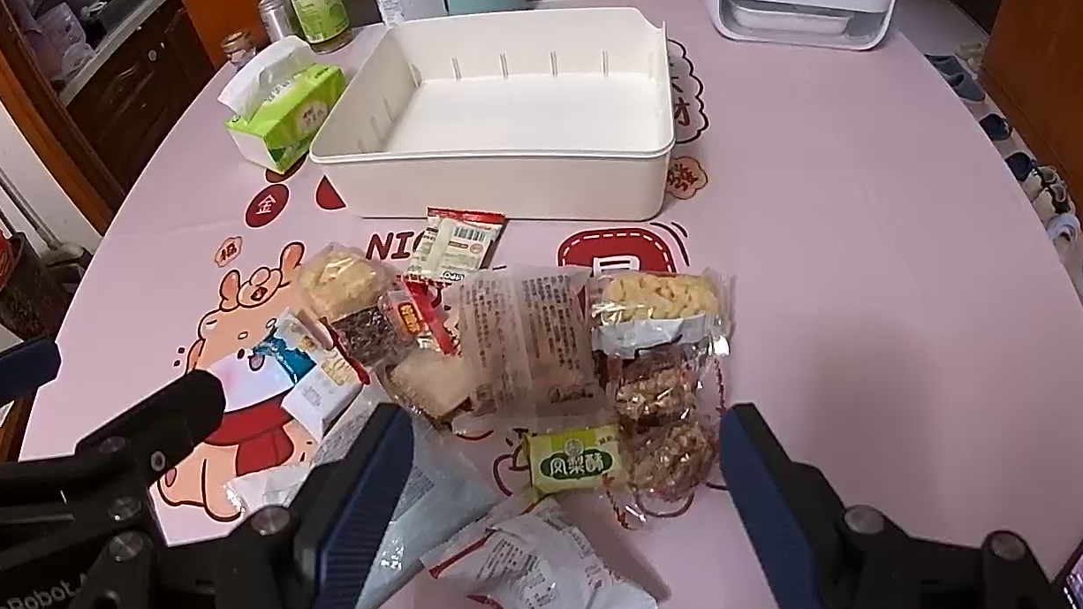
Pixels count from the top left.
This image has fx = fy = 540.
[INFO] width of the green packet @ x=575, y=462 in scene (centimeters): 5.9
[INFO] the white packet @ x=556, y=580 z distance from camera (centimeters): 24.8
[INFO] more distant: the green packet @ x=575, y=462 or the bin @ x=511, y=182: bin
